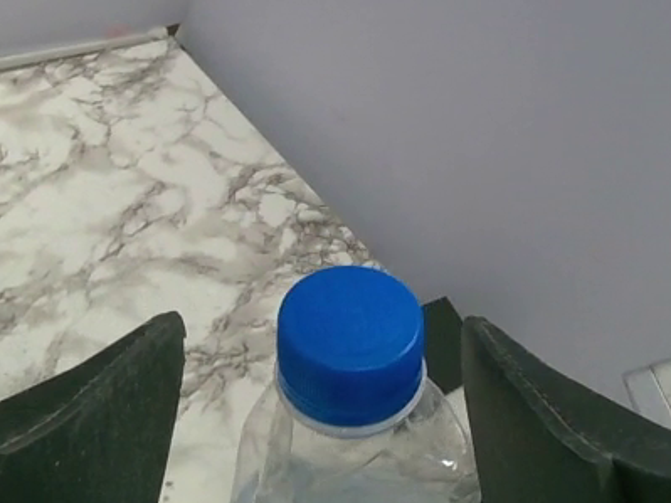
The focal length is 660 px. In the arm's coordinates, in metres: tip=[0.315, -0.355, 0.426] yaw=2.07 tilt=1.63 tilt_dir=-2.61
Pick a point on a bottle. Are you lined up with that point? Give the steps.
Bottle: pixel (355, 498)
Where the gripper would land, going straight down: (322, 330)
Gap right in the image ≈ 0.024 m
Gap up in the image ≈ -0.023 m
Image right, in the arm's axes = (cos(yaw), sin(yaw)) = (cos(2.07), sin(2.07)) = (-0.479, 0.878)
Image up, in the arm's axes = (-sin(yaw), cos(yaw)) = (-0.878, -0.479)
Move = gap right · image right + gap up · image up = 0.024 · (-0.479, 0.878) + (-0.023) · (-0.878, -0.479) = (0.009, 0.032) m
New position = tip + move = (0.315, -0.355) + (0.009, 0.032) = (0.324, -0.323) m
Distance to move = √(0.009² + 0.032²) = 0.033 m
Lined up (within 0.02 m)? 0.033 ≥ 0.02, so no
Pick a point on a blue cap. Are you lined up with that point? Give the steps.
Blue cap: pixel (352, 323)
Where the gripper would land, going straight down: (322, 330)
Gap right in the image ≈ -0.002 m
Gap up in the image ≈ -0.009 m
Image right, in the arm's axes = (cos(yaw), sin(yaw)) = (cos(2.07), sin(2.07)) = (-0.479, 0.878)
Image up, in the arm's axes = (-sin(yaw), cos(yaw)) = (-0.878, -0.479)
Move = gap right · image right + gap up · image up = -0.002 · (-0.479, 0.878) + (-0.009) · (-0.878, -0.479) = (0.009, 0.003) m
New position = tip + move = (0.315, -0.355) + (0.009, 0.003) = (0.324, -0.352) m
Distance to move = √(0.009² + 0.003²) = 0.009 m
Lined up (within 0.02 m)? 0.009 < 0.02, so yes
